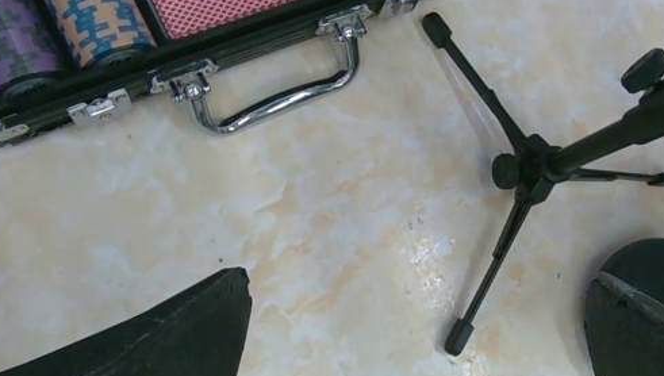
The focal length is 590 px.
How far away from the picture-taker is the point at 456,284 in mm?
357

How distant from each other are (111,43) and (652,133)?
10.20 inches

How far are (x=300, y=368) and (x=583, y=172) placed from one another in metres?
0.22

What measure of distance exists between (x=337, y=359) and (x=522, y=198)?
0.15 m

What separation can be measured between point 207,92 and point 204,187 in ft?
0.18

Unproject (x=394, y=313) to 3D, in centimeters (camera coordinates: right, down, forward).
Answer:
(3.8, 7.5, 34.6)

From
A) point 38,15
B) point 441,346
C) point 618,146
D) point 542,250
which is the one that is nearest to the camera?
point 618,146

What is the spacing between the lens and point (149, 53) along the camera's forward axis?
311mm

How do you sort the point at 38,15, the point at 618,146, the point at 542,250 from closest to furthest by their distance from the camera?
the point at 618,146 → the point at 38,15 → the point at 542,250

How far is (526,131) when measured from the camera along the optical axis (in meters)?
0.39

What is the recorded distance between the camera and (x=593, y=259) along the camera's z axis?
37.8 cm

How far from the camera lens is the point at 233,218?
34.0 cm

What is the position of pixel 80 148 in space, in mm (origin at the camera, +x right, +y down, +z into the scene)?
(-133, -21, 333)

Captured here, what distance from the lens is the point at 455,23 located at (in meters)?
0.39

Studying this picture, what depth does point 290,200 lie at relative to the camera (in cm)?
34.8

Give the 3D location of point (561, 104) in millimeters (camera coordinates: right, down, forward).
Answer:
(162, -59, 398)

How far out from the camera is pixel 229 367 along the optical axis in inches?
5.49

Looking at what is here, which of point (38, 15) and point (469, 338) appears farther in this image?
point (469, 338)

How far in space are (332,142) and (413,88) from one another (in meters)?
0.07

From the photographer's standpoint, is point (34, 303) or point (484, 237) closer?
point (34, 303)

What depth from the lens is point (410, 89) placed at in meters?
0.38

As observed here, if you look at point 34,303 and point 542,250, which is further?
point 542,250

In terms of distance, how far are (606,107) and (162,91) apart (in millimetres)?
299
